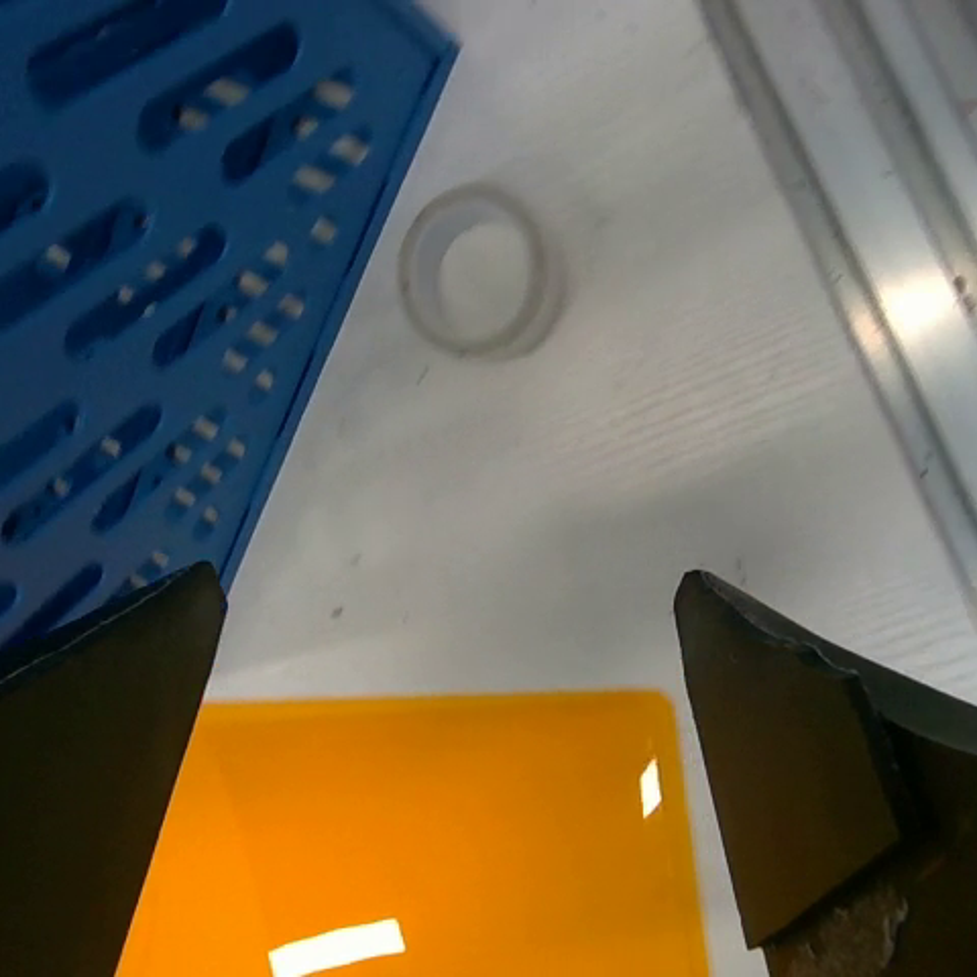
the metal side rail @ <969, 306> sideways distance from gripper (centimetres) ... right by 14.0
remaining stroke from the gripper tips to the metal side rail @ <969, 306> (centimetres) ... 9.8
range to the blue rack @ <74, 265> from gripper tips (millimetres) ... 115
